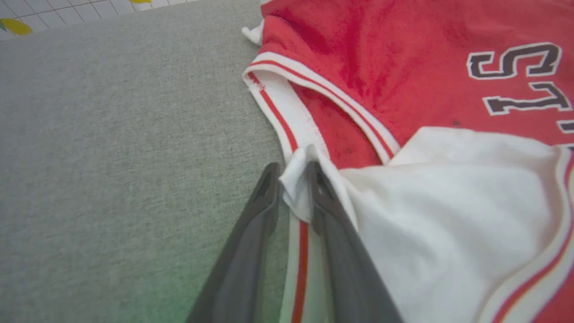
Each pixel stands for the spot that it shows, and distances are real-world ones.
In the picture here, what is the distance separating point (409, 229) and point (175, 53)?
0.175 m

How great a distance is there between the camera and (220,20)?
0.585 feet

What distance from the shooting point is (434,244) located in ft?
0.245

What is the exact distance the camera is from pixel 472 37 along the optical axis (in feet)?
0.452

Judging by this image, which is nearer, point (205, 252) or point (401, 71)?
point (205, 252)

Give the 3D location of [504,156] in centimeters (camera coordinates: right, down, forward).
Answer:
(9.6, 0.1, 9.2)

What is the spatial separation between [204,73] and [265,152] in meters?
0.074

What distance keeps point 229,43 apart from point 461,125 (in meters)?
0.156

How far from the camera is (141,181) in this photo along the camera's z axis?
10.2 cm

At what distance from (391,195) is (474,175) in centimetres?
3.6

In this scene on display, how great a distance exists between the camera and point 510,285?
0.075 metres

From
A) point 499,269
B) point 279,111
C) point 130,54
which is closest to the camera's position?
point 499,269

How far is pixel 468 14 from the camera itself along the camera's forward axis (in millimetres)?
137

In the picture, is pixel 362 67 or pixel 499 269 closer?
pixel 499 269

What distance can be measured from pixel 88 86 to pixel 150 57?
44mm

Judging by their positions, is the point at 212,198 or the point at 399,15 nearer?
the point at 212,198

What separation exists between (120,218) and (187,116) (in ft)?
0.193

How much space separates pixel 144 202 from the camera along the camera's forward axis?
9.7 cm

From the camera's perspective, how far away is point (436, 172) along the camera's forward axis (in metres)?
0.086

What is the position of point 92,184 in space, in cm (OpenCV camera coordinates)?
(-9.4, 1.5, 10.2)

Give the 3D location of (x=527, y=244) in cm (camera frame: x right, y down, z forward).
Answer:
(9.1, 3.5, 7.7)

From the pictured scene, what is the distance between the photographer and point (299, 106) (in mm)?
120

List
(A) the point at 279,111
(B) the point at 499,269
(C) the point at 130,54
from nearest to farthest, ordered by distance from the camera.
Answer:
(B) the point at 499,269
(A) the point at 279,111
(C) the point at 130,54
